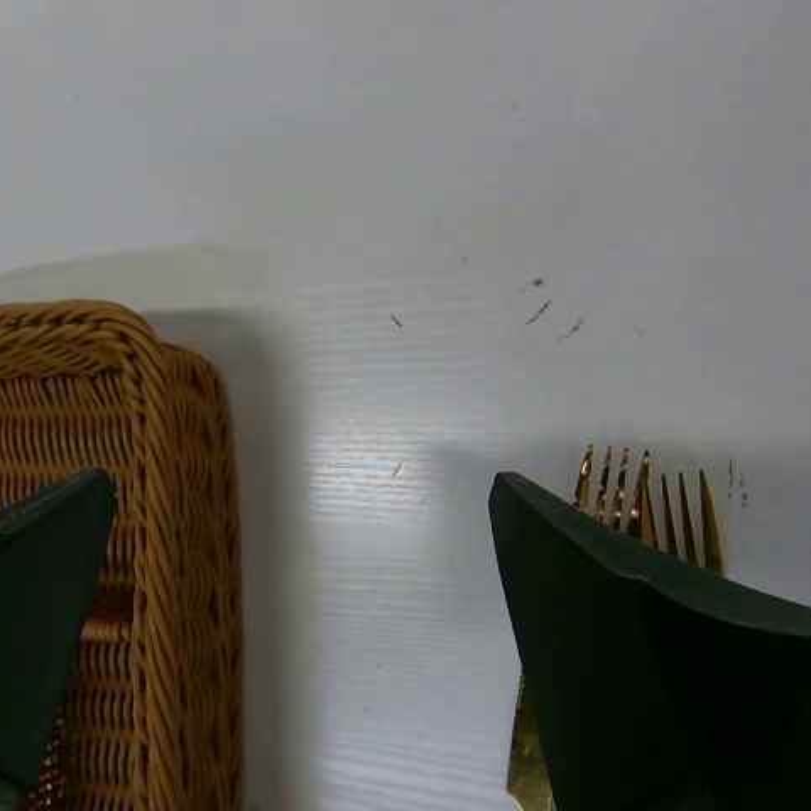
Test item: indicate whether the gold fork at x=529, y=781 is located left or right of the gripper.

Pretty sure it's right.

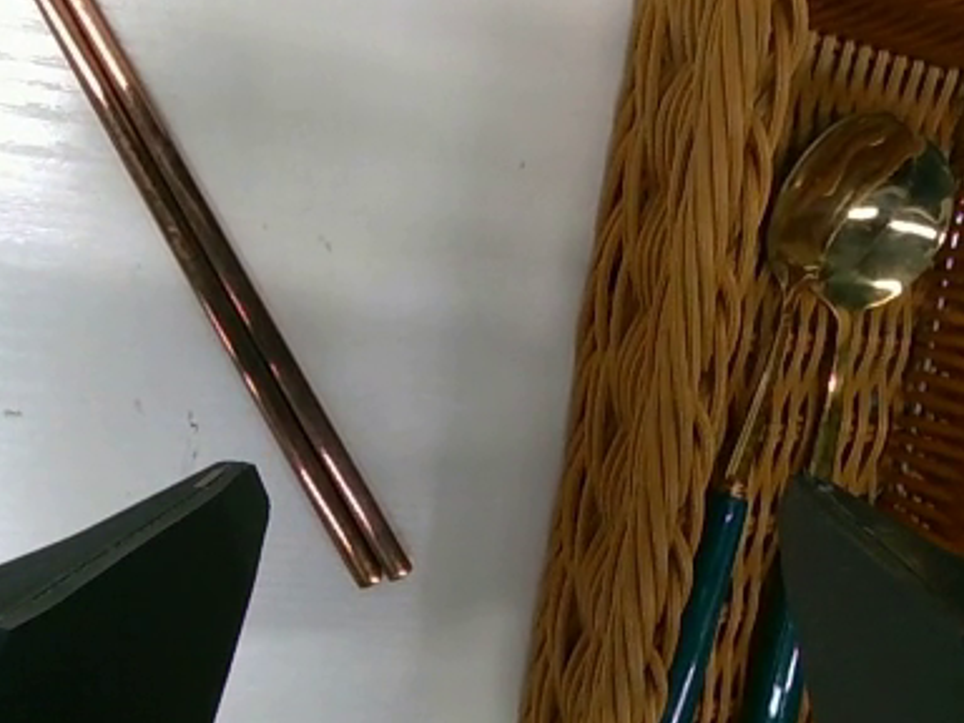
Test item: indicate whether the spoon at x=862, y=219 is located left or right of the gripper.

Pretty sure it's right.

